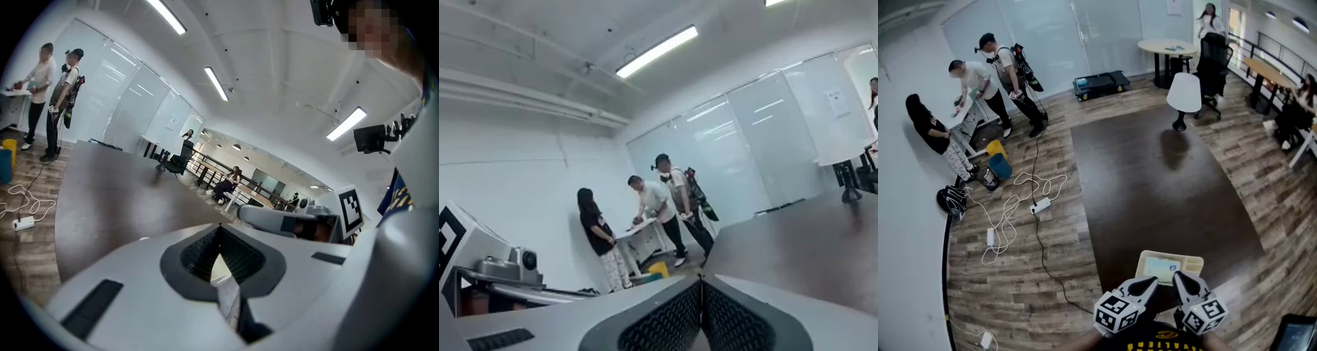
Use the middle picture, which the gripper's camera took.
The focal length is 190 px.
Can you measure the spot at pixel (564,140) to the spot at pixel (851,90)?
(A) 2.20 m (B) 4.72 m (C) 10.17 m
Answer: (B)
Depth reading at the spot at pixel (728,215)?
(A) 3.07 m (B) 4.58 m
Answer: (A)
What's the as-the-crow-flies distance from the spot at pixel (543,143) to the spot at pixel (772,49)?
(A) 7.25 m (B) 13.56 m (C) 3.88 m
Answer: (C)
What's the depth of the spot at pixel (564,140) in this frame?
(A) 2.96 m (B) 13.41 m (C) 1.39 m (D) 6.30 m
Answer: (A)
Please give distance of the spot at pixel (810,61) from the spot at pixel (821,189).
(A) 7.29 m (B) 4.01 m (C) 2.20 m (D) 13.27 m
Answer: (C)
What's the z-distance of the spot at pixel (810,61) from the camera?
(A) 2.24 m (B) 4.75 m
Answer: (A)
What's the range from the camera to the spot at pixel (543,143)?
(A) 3.75 m (B) 2.63 m
Answer: (B)
